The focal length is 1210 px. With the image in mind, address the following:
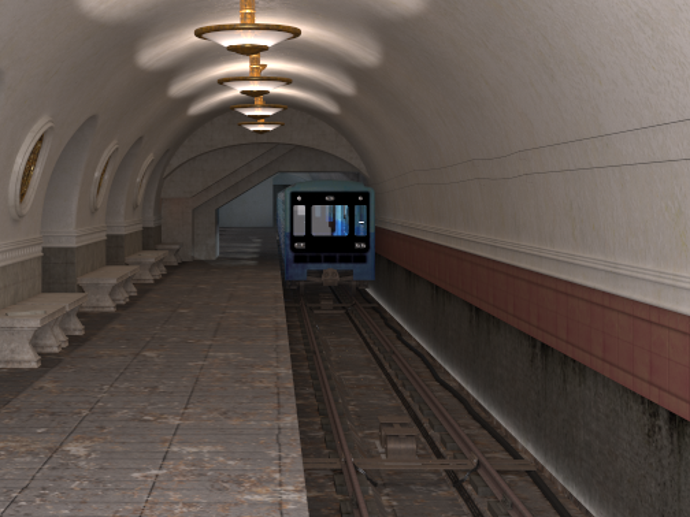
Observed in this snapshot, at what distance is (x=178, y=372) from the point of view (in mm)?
11867

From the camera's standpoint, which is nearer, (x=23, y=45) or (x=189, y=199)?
(x=23, y=45)

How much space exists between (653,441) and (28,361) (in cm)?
615

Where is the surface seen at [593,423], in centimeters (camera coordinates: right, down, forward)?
(211, 140, 1074)

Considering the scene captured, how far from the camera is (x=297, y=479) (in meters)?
7.50

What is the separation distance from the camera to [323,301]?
3084 cm

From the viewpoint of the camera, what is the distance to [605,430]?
10362 millimetres

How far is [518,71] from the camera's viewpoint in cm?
1067

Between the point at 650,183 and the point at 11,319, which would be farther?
the point at 11,319

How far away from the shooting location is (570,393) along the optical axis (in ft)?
37.9

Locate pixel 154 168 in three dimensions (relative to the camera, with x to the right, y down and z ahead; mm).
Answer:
(-4675, -2193, 29409)

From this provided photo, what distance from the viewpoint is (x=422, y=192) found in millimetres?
20944

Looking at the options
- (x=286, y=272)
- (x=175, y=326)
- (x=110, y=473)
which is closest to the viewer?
(x=110, y=473)

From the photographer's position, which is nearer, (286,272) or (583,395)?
(583,395)

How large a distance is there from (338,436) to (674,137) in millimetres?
6654

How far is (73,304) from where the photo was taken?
14.1 metres

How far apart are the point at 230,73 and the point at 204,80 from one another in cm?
52

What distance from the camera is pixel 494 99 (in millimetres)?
12199

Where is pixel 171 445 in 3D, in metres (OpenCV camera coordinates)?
(-1.20, 1.30, 8.43)

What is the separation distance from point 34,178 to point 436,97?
198 inches

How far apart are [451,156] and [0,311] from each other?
22.0ft

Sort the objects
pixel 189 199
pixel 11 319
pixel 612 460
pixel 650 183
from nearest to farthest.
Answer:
1. pixel 650 183
2. pixel 612 460
3. pixel 11 319
4. pixel 189 199

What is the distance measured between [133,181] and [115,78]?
891cm
